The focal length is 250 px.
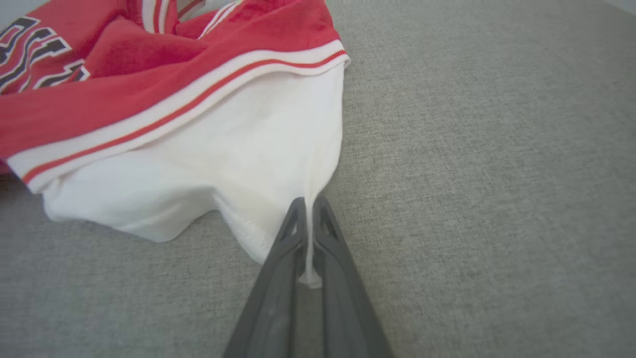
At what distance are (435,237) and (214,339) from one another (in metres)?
0.090

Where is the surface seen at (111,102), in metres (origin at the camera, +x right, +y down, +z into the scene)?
(-0.102, -0.046, 0.114)

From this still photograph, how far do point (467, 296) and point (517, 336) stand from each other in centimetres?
1.9

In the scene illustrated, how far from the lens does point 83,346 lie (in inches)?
3.40

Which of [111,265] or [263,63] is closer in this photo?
[111,265]

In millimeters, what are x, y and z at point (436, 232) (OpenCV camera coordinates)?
(46, 14, 95)

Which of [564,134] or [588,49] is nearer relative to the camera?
[564,134]

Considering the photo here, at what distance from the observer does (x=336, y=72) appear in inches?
5.42

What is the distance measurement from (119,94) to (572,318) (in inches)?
8.28

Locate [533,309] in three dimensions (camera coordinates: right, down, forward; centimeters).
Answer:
(7.3, 3.8, 8.0)

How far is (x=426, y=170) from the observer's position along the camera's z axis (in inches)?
4.21

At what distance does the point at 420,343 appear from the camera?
0.260ft

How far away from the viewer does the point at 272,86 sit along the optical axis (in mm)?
133

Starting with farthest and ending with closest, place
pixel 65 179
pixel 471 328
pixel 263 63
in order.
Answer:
pixel 263 63, pixel 65 179, pixel 471 328

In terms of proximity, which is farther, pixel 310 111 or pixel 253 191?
pixel 310 111

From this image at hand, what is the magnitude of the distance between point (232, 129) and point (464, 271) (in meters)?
0.120

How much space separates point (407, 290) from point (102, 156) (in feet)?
0.458

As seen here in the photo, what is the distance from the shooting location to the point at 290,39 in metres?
0.140

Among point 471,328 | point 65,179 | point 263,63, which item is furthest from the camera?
point 263,63

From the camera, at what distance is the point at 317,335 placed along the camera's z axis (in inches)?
3.23

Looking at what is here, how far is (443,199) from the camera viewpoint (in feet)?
0.329

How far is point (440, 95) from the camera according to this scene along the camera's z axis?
0.127 metres

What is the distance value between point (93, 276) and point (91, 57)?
112 millimetres
